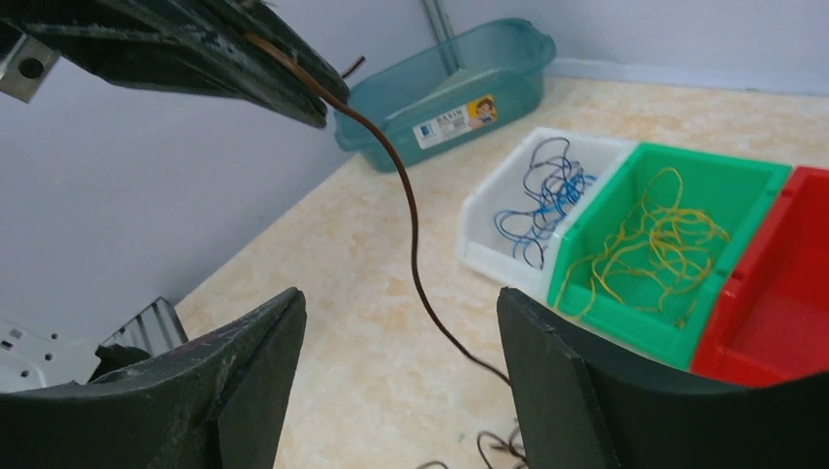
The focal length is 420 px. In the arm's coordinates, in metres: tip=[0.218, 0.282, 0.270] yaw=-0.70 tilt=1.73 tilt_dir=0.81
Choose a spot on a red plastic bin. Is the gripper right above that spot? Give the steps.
Red plastic bin: pixel (763, 342)
Going straight down, the gripper lands at: (403, 295)
Error right in the image ≈ 0.199 m
Error up in the image ≈ 0.092 m (as if seen from straight overhead; perspective puts the point's pixel below the landing spot)
Image right, in the arm's axes = (cos(yaw), sin(yaw)) = (cos(-0.70), sin(-0.70)) = (0.765, -0.644)
Image up, in the arm's axes = (-sin(yaw), cos(yaw)) = (0.644, 0.765)
Move = error right × image right + error up × image up = 0.199 × (0.765, -0.644) + 0.092 × (0.644, 0.765) = (0.211, -0.058) m
Goal = tip + move = (0.218, 0.282) + (0.211, -0.058) = (0.429, 0.224) m
Length of the move = √(0.211² + (-0.058)²) = 0.219 m
Lined up (within 0.02 m)? 0.219 ≥ 0.02, so no
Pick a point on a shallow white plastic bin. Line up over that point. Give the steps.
Shallow white plastic bin: pixel (596, 153)
Going straight down, the gripper lands at: (403, 295)
Error right in the image ≈ 0.146 m
Error up in the image ≈ 0.293 m
Image right, in the arm's axes = (cos(yaw), sin(yaw)) = (cos(-0.70), sin(-0.70)) = (0.765, -0.644)
Image up, in the arm's axes = (-sin(yaw), cos(yaw)) = (0.644, 0.765)
Move = error right × image right + error up × image up = 0.146 × (0.765, -0.644) + 0.293 × (0.644, 0.765) = (0.300, 0.130) m
Goal = tip + move = (0.218, 0.282) + (0.300, 0.130) = (0.518, 0.412) m
Length of the move = √(0.300² + 0.130²) = 0.327 m
Lined up to begin with (within 0.02 m)? 0.327 ≥ 0.02, so no
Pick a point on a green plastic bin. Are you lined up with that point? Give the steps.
Green plastic bin: pixel (732, 188)
Going straight down, the gripper lands at: (403, 295)
Error right in the image ≈ 0.231 m
Error up in the image ≈ 0.204 m
Image right, in the arm's axes = (cos(yaw), sin(yaw)) = (cos(-0.70), sin(-0.70)) = (0.765, -0.644)
Image up, in the arm's axes = (-sin(yaw), cos(yaw)) = (0.644, 0.765)
Move = error right × image right + error up × image up = 0.231 × (0.765, -0.644) + 0.204 × (0.644, 0.765) = (0.308, 0.007) m
Goal = tip + move = (0.218, 0.282) + (0.308, 0.007) = (0.526, 0.289) m
Length of the move = √(0.308² + 0.007²) = 0.308 m
Lined up (within 0.02 m)? 0.308 ≥ 0.02, so no
